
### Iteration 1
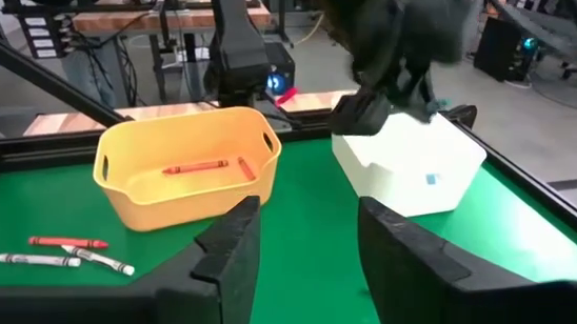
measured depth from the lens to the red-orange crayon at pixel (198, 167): 48 centimetres
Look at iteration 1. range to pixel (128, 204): 35 centimetres

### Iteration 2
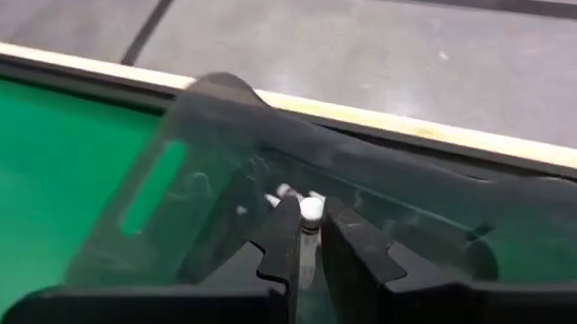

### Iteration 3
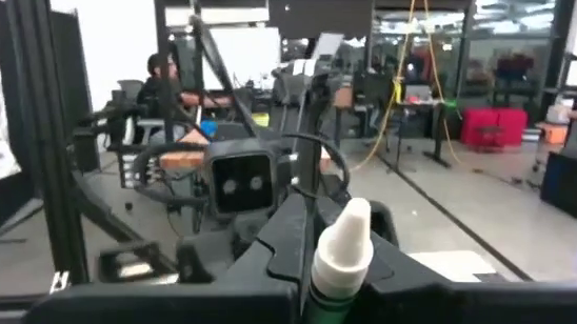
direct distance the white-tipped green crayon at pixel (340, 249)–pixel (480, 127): 551 centimetres
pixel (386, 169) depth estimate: 419 centimetres
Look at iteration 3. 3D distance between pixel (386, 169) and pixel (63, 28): 372 centimetres
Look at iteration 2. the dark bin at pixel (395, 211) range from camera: 21 centimetres
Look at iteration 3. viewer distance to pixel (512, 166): 416 centimetres
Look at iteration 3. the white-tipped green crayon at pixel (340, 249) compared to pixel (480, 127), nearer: The white-tipped green crayon at pixel (340, 249)
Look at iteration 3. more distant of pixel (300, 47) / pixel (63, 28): Pixel (300, 47)
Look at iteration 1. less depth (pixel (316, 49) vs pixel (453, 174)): Pixel (453, 174)
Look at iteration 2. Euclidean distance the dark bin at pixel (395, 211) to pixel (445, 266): 4 centimetres
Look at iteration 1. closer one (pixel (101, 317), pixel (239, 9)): Pixel (101, 317)
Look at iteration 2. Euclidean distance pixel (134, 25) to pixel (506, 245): 170 centimetres
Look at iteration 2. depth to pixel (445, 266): 19 centimetres
